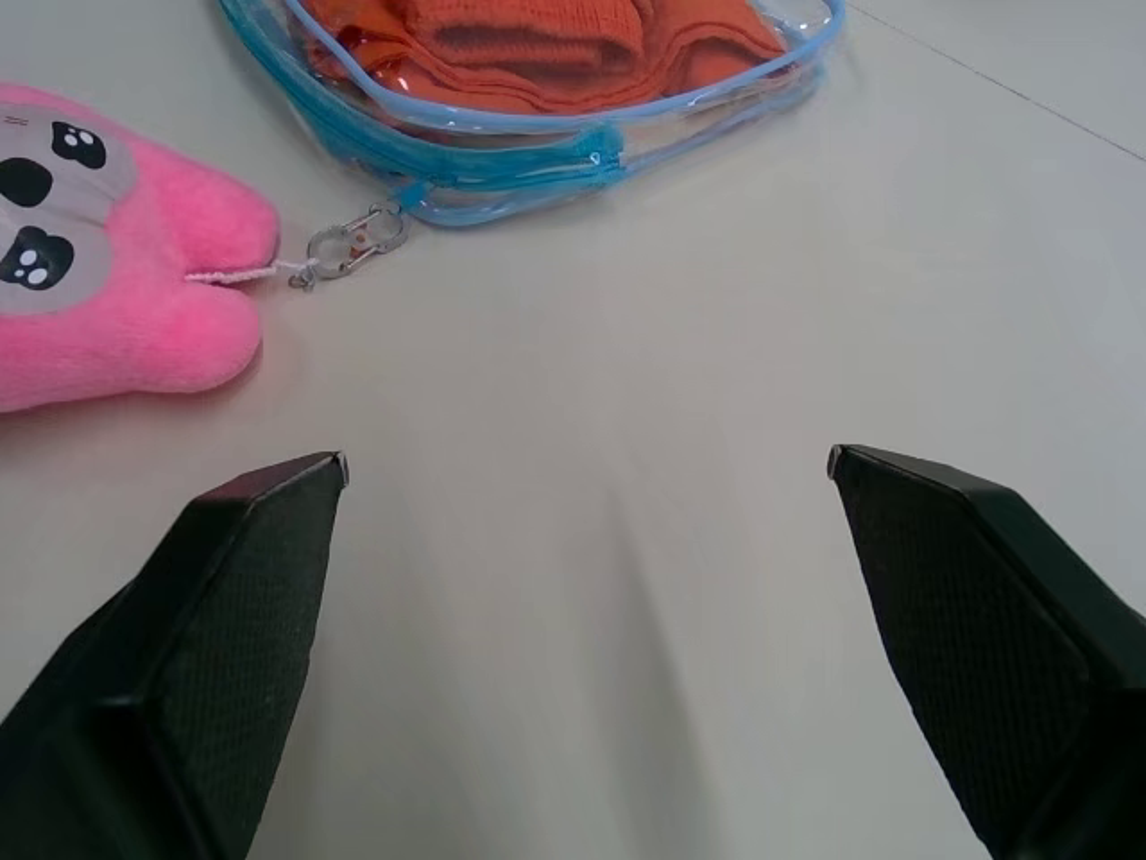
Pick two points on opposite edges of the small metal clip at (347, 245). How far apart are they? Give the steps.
Actual size ≈ 3.4 cm
Edge pixels: (300, 269), (405, 218)
Apparent size = √((405 - 300)² + (269 - 218)²) = 117 px
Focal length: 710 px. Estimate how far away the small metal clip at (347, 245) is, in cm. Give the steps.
Depth = focal length · actual size / apparent size = 710 · 3.4 / 117 = 20.6 cm
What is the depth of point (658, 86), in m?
0.245
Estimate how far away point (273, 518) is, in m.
0.077
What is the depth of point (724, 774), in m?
0.149
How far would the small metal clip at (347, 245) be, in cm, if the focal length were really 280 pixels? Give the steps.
Depth = focal length · actual size / apparent size = 280 · 3.4 / 117 = 8.1 cm
